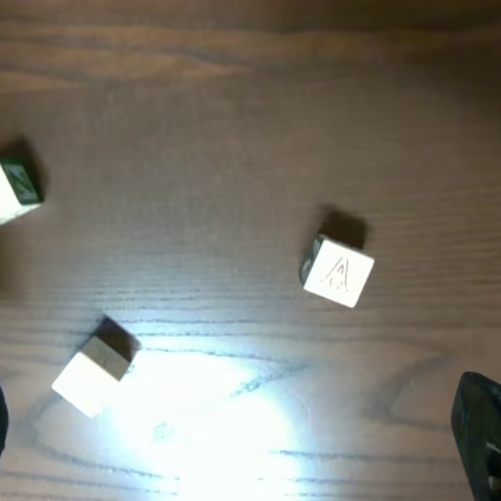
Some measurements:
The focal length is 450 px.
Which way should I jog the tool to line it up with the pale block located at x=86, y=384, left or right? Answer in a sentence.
Relative to my fingers, the pale block located at x=86, y=384 is on my left.
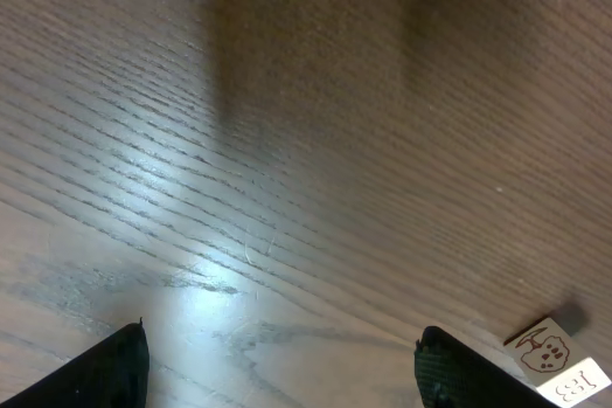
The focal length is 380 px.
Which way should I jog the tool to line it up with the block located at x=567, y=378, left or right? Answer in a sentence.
Relative to my fingers, the block located at x=567, y=378 is on my right.
